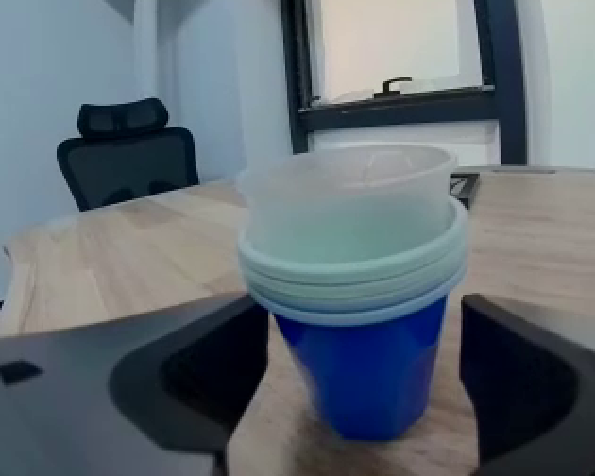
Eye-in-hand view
Work out how far the office chair is from the camera's viewpoint. [cm] Answer in a sentence.
From the viewpoint of this photo, the office chair is 100.4 cm away.
